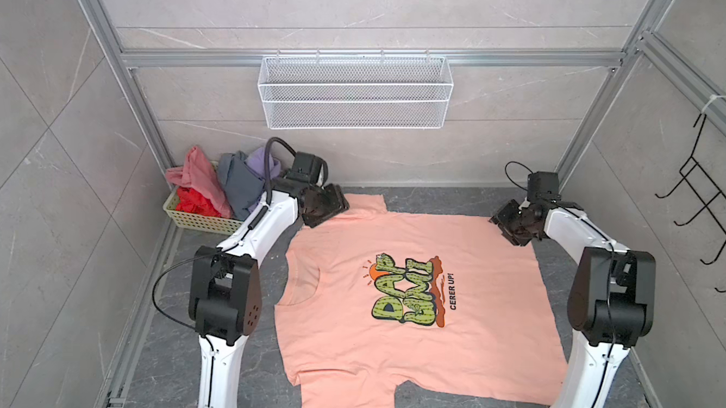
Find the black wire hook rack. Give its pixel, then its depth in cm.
(694, 182), 78.3 cm
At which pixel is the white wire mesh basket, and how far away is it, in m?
(296, 98), 0.897 m
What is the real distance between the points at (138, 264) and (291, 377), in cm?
53.4
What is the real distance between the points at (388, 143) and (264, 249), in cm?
62.5
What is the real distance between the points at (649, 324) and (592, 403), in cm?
15.6
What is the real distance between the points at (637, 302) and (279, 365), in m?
0.678
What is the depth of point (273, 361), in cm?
88.7
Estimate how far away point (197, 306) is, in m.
0.589
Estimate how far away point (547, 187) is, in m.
0.831
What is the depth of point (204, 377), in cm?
61.9
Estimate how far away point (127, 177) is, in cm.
101.3
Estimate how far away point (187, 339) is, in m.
0.924
